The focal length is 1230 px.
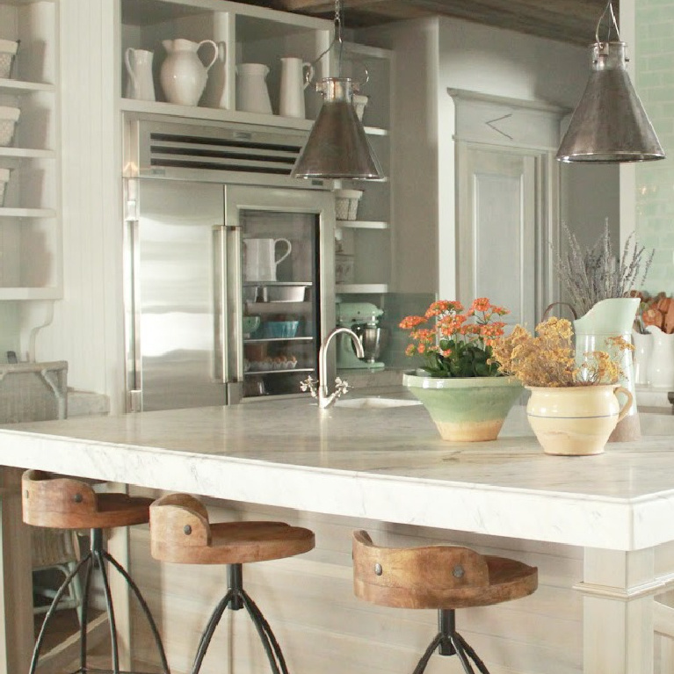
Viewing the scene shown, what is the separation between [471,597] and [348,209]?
3.95 metres

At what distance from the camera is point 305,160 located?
3715 mm

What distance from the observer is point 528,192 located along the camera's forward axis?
7.28 metres

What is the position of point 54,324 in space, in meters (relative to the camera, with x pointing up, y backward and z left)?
(0.05, -5.39, 1.23)

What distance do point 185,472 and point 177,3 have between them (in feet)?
9.74

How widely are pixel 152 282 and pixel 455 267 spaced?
2.02m

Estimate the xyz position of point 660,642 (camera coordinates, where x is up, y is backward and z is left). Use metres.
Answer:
(-0.68, -2.74, -0.72)

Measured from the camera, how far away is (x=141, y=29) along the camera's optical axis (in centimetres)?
567

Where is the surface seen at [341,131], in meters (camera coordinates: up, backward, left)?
(0.62, -3.72, -0.01)

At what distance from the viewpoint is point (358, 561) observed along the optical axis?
2574 mm

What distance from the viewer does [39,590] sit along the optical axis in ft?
17.7

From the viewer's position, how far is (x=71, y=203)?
5289mm

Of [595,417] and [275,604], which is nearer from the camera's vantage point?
[595,417]

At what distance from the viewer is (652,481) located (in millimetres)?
2426

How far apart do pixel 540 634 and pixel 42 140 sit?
3.36 m

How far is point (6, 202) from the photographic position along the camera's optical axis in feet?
17.6

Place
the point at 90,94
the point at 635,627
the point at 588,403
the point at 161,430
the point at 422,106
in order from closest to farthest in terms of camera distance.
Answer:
the point at 635,627 → the point at 588,403 → the point at 161,430 → the point at 90,94 → the point at 422,106

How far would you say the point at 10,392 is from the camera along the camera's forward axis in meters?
4.55

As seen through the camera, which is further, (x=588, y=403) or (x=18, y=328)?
(x=18, y=328)

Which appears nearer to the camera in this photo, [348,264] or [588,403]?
[588,403]

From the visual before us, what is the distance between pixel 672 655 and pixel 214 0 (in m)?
3.67

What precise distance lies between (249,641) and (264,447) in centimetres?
81

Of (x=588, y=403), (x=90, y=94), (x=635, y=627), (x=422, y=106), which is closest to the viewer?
(x=635, y=627)
